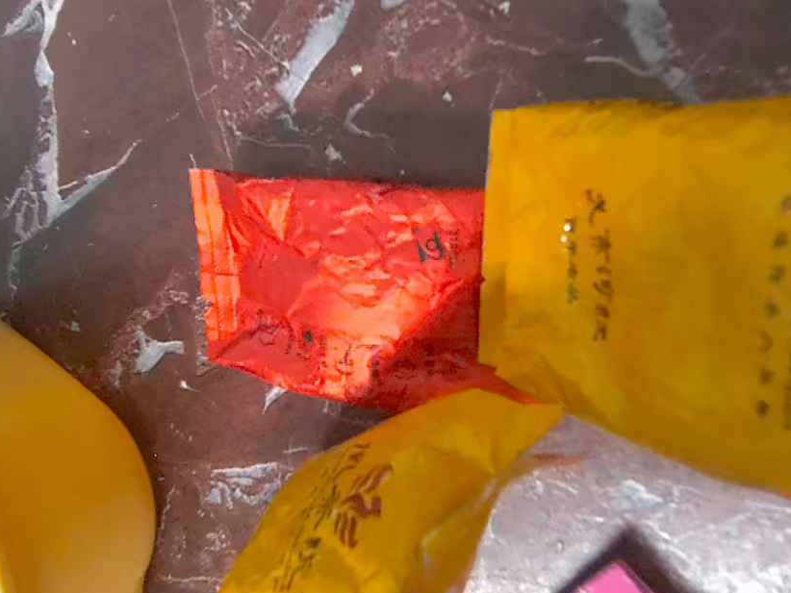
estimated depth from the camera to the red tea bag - 15.9cm
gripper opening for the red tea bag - 5.3cm
